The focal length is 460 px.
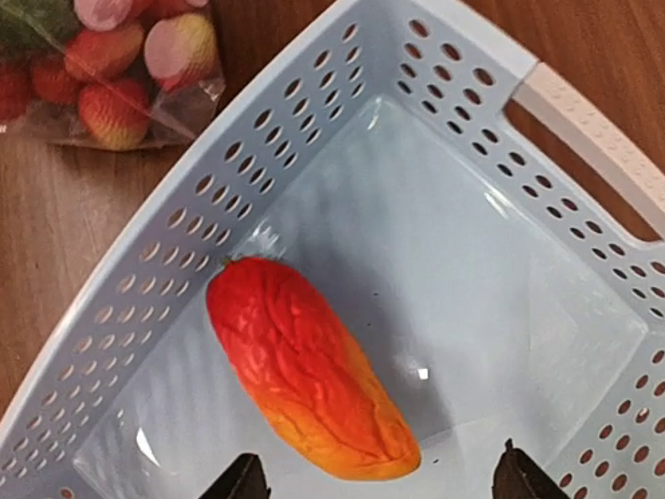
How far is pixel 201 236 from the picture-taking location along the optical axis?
177mm

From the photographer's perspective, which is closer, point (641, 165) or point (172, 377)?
point (641, 165)

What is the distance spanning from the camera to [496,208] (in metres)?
0.208

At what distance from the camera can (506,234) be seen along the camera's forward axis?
0.678ft

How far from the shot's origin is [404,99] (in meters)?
0.206

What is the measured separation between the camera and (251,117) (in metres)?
0.143

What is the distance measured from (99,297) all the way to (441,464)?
6.61 inches

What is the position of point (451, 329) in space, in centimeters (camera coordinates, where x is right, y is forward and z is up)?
(5.5, 20.5, -3.7)

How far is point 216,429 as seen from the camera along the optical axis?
0.208 meters

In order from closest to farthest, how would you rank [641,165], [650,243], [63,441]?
[641,165], [650,243], [63,441]

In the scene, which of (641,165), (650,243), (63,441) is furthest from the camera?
(63,441)

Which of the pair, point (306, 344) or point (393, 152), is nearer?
point (306, 344)

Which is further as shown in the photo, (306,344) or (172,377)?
(172,377)

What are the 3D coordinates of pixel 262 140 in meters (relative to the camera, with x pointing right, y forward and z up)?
(-0.026, 0.160, 0.039)

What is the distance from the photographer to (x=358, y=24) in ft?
0.490

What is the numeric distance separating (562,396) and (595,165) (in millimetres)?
122

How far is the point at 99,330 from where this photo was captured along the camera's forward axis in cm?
15.4

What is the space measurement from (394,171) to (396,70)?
4.9 centimetres

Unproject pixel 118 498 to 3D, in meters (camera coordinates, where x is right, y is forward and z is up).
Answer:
(-0.121, 0.209, -0.137)

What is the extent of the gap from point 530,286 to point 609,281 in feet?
0.138

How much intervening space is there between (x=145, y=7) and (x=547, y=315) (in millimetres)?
230

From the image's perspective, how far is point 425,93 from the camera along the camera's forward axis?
0.605 ft

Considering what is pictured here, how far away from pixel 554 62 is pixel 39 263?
310 mm
